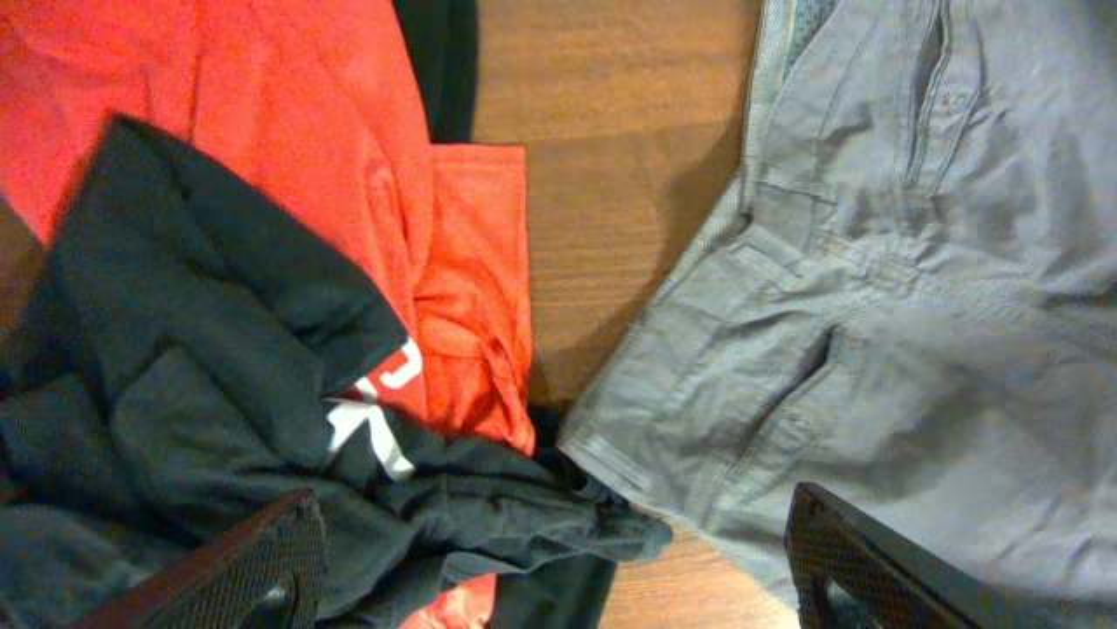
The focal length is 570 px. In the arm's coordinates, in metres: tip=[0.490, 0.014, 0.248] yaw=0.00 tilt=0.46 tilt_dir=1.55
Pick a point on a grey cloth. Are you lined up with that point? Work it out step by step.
Grey cloth: pixel (866, 352)
Spot straight below the gripper: (553, 370)
Gap right in the picture ≈ 0.198 m
Gap up in the picture ≈ 0.013 m
Picture right, in the arm's axes = (cos(yaw), sin(yaw)) = (cos(0.00), sin(0.00)) = (1.000, 0.000)
Picture up, in the arm's axes = (-sin(yaw), cos(yaw)) = (0.000, 1.000)
Move = gap right * picture right + gap up * picture up = 0.198 * (1.000, 0.000) + 0.013 * (0.000, 1.000) = (0.198, 0.013) m
Target = tip + move = (0.490, 0.014) + (0.198, 0.013) = (0.688, 0.027) m
Length of the move = sqrt(0.198^2 + 0.013^2) = 0.198 m
Lined up (within 0.02 m)? 0.198 >= 0.02, so no
